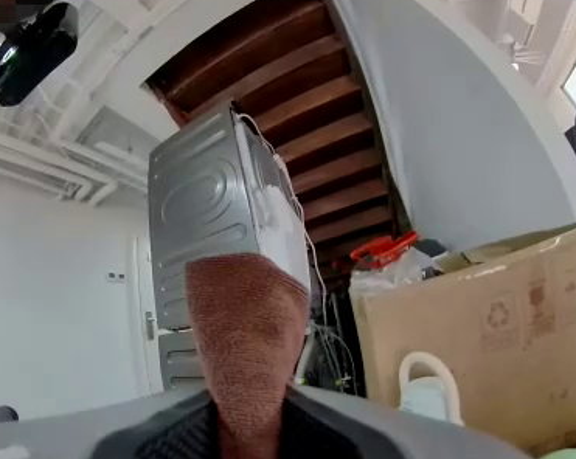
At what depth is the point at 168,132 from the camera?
1.660 m

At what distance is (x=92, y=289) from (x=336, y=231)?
2323mm

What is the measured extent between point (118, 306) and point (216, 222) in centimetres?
191.3

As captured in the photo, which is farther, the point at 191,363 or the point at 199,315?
the point at 191,363

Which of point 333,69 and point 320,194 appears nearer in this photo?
point 333,69

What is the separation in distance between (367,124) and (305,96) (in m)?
0.462

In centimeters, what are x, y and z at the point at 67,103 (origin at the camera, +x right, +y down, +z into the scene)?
(-153.3, -101.0, 119.2)

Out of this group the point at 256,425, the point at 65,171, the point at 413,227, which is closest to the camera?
the point at 256,425

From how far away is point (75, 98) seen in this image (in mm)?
1059

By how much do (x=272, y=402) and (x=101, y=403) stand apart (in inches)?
95.13

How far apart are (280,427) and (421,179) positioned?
5.933ft

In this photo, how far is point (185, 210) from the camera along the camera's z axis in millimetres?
812

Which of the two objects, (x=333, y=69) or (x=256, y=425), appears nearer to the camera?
(x=256, y=425)

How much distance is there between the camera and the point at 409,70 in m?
1.052

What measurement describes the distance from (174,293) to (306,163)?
56.41 inches

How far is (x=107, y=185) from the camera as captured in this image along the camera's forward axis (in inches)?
69.27

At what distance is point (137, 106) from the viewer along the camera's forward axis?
1357mm

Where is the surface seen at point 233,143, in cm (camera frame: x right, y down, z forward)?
(-18.5, -31.1, 81.1)

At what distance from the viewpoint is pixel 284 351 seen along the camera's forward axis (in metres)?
0.087

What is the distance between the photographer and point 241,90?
1470 mm

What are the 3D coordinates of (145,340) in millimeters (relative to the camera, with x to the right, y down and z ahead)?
(-1451, 1120, 1941)

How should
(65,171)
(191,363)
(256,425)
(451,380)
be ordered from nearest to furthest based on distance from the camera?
(256,425)
(451,380)
(191,363)
(65,171)

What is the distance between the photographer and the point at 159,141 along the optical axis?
1.849 m
